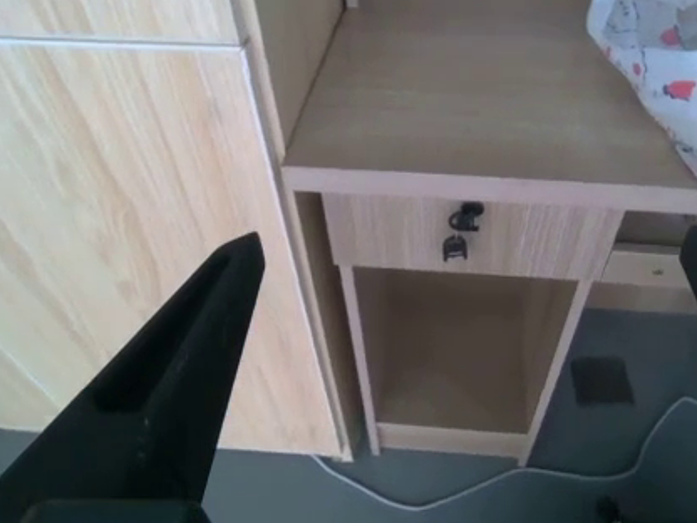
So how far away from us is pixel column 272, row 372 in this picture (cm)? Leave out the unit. 77.7
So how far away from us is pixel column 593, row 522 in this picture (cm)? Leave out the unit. 90.0
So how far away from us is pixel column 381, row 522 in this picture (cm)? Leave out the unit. 94.9
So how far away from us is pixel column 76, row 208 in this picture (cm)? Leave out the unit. 59.4
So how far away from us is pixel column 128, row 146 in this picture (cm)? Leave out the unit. 51.9
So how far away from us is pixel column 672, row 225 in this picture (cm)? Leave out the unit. 54.0
